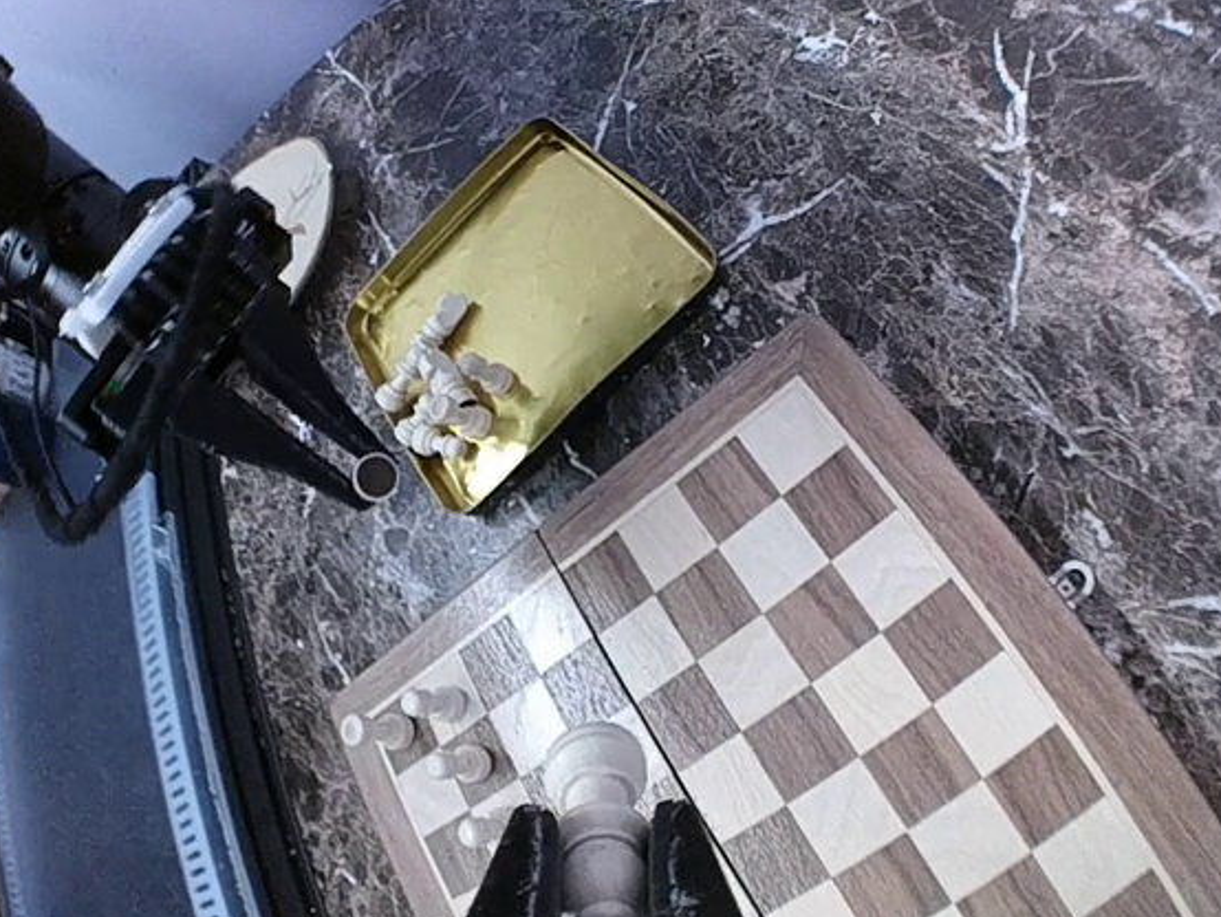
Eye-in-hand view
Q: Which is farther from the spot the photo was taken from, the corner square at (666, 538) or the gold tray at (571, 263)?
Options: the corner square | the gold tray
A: the gold tray
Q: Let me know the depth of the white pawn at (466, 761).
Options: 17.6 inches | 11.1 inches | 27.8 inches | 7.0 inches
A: 11.1 inches
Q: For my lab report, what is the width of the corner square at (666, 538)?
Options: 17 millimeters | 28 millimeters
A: 28 millimeters
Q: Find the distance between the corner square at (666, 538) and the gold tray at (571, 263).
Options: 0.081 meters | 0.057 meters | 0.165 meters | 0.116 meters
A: 0.165 meters
